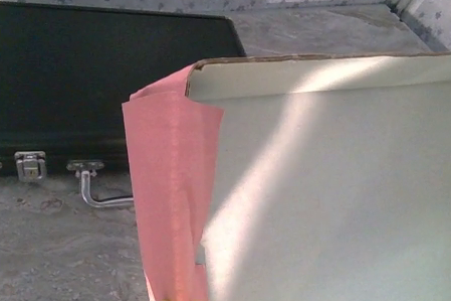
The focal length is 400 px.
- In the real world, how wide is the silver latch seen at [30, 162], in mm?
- 26 millimetres
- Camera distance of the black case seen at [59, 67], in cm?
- 39.7 centimetres
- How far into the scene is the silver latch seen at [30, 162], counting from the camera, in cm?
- 35.6 centimetres
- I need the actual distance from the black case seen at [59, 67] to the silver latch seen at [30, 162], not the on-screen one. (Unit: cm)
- 10.6 centimetres
